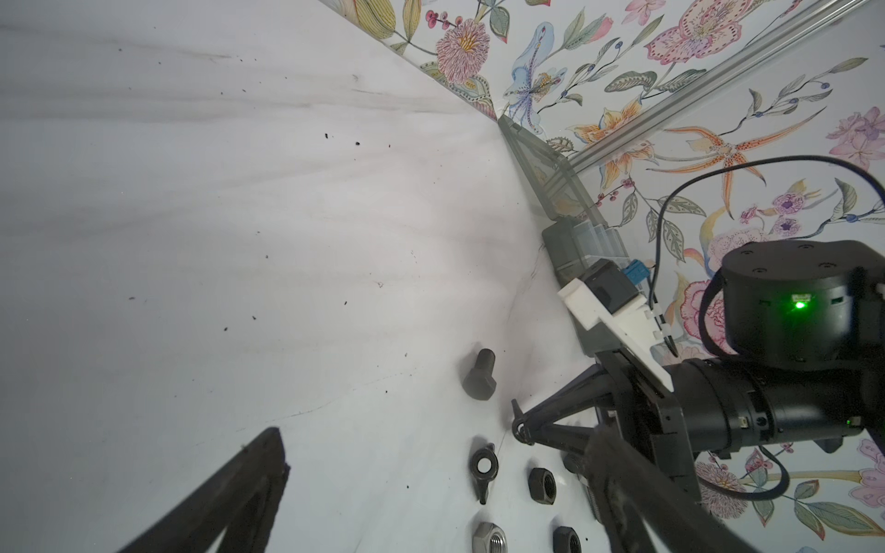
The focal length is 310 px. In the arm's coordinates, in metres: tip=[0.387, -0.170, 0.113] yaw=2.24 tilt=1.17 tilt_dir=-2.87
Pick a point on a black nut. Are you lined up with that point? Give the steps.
Black nut: pixel (542, 485)
Going straight down, the gripper lands at: (297, 459)
Error right in the image ≈ 0.210 m
Error up in the image ≈ -0.015 m
Image right, in the arm's axes = (cos(yaw), sin(yaw)) = (cos(2.24), sin(2.24)) = (-0.620, 0.784)
Image up, in the arm's axes = (-sin(yaw), cos(yaw)) = (-0.784, -0.620)
Move = error right · image right + error up · image up = 0.210 · (-0.620, 0.784) + (-0.015) · (-0.784, -0.620) = (-0.118, 0.174) m
New position = tip + move = (0.387, -0.170) + (-0.118, 0.174) = (0.269, 0.004) m
Distance to move = √((-0.118)² + 0.174²) = 0.210 m
Lined up (within 0.02 m)? 0.210 ≥ 0.02, so no
